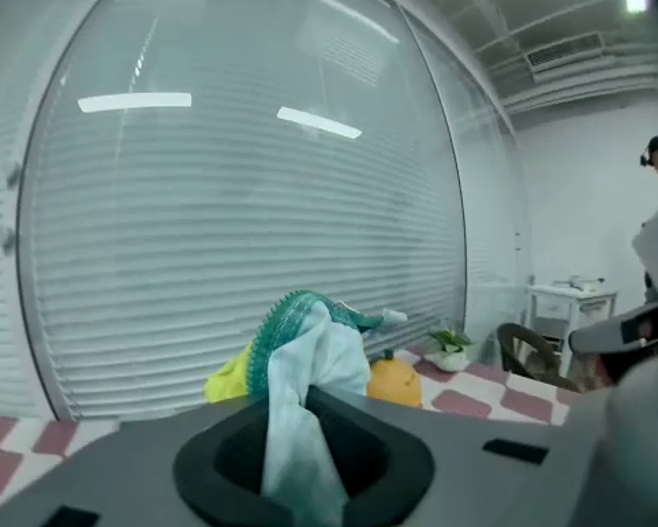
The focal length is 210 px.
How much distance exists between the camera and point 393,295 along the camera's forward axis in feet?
1.606

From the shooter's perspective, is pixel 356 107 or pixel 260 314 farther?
pixel 356 107

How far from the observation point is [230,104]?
0.279 metres

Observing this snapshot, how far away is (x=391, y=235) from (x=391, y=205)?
2.79 inches

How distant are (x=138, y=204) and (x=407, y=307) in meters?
0.591

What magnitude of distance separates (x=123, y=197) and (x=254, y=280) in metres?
0.233

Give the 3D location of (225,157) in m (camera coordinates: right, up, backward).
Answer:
(-0.154, 0.170, -0.280)

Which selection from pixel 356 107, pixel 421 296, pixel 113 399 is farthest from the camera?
pixel 421 296

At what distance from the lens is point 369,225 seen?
0.443 metres

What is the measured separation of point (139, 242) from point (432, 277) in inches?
26.35

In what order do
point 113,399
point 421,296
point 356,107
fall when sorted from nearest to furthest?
point 113,399
point 356,107
point 421,296

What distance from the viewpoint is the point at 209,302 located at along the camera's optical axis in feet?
0.872

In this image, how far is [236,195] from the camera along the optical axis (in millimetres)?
291

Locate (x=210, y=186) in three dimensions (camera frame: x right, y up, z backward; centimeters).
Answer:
(-17.1, 11.9, -26.8)

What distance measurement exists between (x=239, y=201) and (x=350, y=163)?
24.6 cm

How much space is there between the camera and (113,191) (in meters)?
0.187

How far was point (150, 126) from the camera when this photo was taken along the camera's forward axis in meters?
0.211

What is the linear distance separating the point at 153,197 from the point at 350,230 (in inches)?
13.52

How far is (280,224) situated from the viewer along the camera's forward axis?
0.332 meters

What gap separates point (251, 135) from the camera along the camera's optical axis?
0.303m

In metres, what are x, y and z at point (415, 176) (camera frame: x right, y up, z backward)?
(0.238, 0.234, -0.540)

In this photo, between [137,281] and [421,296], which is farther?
[421,296]

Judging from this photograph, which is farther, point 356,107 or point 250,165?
point 356,107
